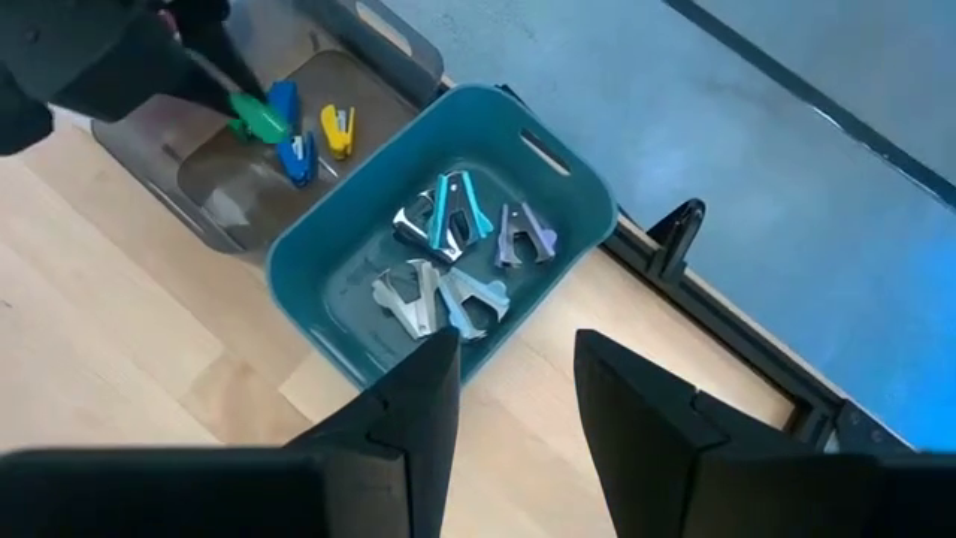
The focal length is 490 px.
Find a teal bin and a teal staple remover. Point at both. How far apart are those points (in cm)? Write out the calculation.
Teal bin: at (475, 133), depth ≈ 36.3 cm
Teal staple remover: at (459, 217), depth ≈ 36.8 cm
Offset across the image ≈ 6.3 cm
Depth offset = 36.8 - 36.3 = 0.5 cm
Distance = sqrt(offset across the image^2 + depth offset^2) = sqrt(6.3^2 + 0.5^2) = 6.3 cm
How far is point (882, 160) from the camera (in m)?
1.496
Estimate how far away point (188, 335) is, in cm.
34.4
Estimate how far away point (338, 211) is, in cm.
31.5
